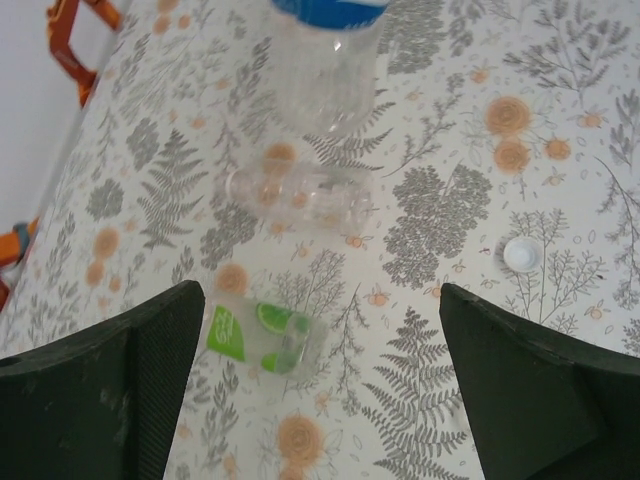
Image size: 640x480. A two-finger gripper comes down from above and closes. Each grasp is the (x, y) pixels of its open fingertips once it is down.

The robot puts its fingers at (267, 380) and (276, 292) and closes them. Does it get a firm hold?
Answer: Yes

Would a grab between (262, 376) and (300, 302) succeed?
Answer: Yes

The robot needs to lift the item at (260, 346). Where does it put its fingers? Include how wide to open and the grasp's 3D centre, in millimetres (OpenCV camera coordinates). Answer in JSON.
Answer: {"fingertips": [[246, 371], [270, 291]], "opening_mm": 78, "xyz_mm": [-55, 86, 374]}

